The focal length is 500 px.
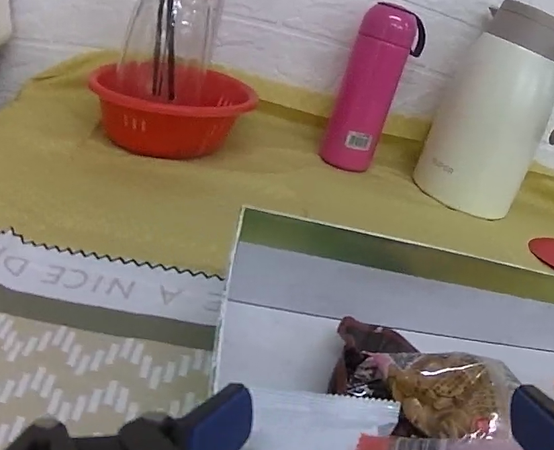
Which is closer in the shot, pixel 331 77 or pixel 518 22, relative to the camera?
pixel 518 22

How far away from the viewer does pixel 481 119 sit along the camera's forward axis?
52.2 centimetres

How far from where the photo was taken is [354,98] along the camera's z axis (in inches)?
21.61

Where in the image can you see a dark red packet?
(371, 338)

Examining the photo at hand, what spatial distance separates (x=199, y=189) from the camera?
0.45 metres

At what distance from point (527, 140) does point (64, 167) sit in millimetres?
491

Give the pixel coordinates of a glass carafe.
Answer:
(176, 5)

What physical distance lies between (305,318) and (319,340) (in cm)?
2.1

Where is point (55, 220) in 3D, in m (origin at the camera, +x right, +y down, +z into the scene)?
(-0.171, -0.006, 0.356)

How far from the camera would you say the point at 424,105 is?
62.4 centimetres

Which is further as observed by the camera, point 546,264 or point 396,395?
point 546,264

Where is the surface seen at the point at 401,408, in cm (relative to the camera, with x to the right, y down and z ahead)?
(5.6, 8.6, 21.7)

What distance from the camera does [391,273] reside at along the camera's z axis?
0.30 metres

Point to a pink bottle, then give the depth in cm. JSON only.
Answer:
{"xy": [371, 86], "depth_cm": 54.0}

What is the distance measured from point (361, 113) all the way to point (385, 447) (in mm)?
433

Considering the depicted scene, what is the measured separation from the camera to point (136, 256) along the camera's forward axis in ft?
1.12

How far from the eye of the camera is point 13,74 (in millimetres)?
601

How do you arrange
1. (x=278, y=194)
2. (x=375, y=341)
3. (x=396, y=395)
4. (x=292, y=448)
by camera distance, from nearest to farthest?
1. (x=292, y=448)
2. (x=396, y=395)
3. (x=375, y=341)
4. (x=278, y=194)

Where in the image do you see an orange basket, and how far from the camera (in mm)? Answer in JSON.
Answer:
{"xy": [174, 112], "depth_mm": 438}

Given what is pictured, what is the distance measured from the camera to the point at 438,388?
214 mm

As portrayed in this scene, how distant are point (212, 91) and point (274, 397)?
17.44 inches

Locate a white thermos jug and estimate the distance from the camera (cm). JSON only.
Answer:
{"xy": [503, 112], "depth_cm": 50.8}

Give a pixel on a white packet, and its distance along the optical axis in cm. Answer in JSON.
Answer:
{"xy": [310, 448], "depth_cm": 18.7}
